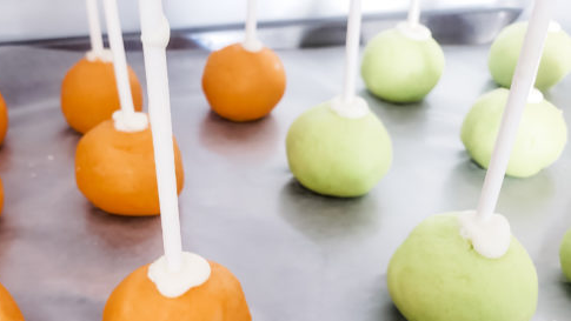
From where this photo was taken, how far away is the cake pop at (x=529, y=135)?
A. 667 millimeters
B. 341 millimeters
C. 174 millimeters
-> B.
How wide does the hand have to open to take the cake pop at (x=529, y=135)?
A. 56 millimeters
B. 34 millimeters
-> B.
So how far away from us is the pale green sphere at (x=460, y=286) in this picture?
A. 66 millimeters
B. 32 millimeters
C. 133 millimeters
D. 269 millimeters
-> D.
